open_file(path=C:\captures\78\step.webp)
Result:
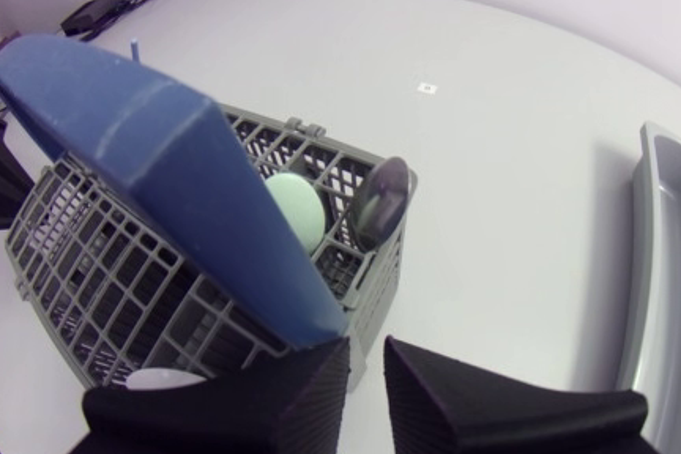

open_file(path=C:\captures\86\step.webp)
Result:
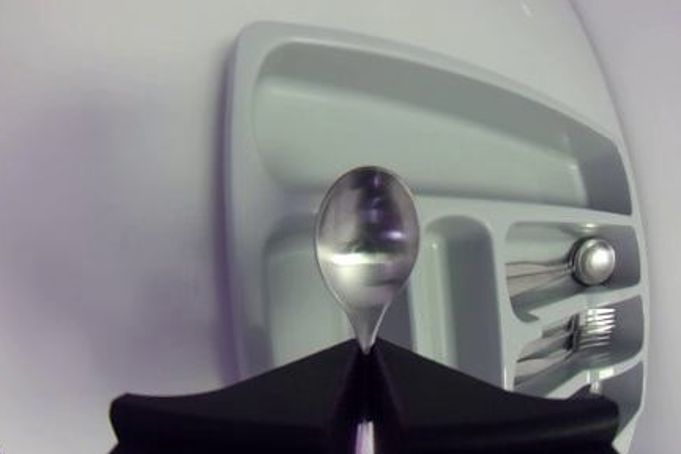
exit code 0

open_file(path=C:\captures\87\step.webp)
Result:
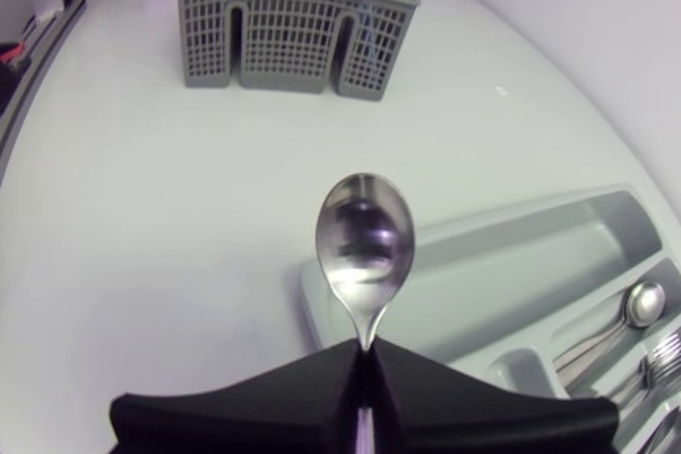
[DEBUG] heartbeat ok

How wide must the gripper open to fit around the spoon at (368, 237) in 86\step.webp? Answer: 2.7 cm
